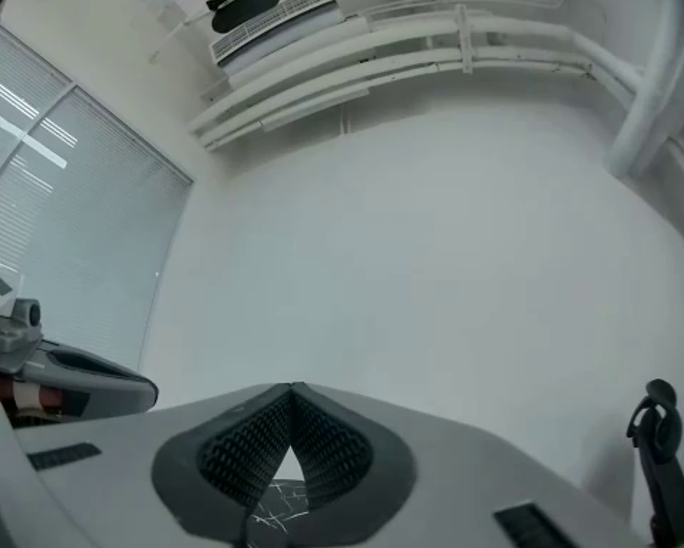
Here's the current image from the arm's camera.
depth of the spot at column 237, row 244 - 1.269m
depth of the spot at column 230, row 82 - 1.054m
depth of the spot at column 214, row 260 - 1.199m
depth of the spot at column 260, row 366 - 0.910m
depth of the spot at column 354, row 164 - 1.255m
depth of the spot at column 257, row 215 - 1.328m
